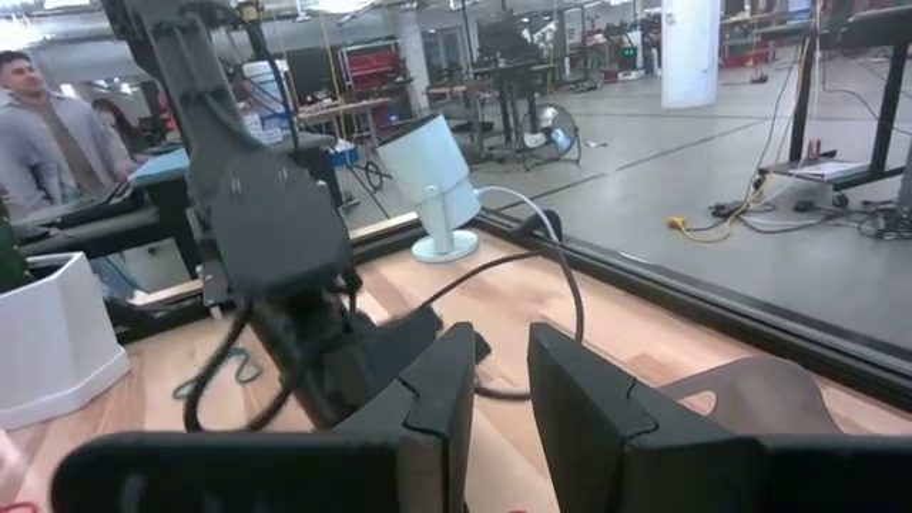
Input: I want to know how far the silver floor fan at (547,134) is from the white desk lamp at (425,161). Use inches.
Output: 168.2 in
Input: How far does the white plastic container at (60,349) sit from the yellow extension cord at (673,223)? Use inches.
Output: 117.4 in
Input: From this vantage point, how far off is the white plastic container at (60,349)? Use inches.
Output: 18.0 in
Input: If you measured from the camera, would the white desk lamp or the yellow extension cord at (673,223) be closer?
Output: the white desk lamp
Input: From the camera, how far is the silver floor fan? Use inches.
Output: 182.7 in
